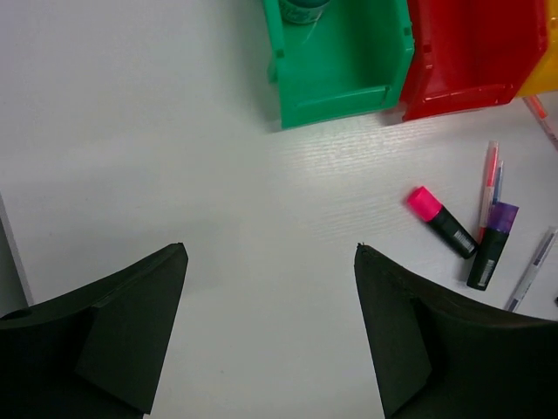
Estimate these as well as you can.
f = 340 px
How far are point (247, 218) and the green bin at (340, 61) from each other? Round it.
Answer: Somewhere around 20 cm.
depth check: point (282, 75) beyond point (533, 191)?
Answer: nope
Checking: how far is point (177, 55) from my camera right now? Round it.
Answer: It's about 34 cm away.
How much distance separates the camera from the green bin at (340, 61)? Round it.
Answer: The camera is 36 cm from the green bin at (340, 61).
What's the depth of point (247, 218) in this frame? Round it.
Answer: Close to 37 cm.
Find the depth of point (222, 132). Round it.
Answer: Looks like 36 cm.
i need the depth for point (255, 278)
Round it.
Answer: 38 cm.
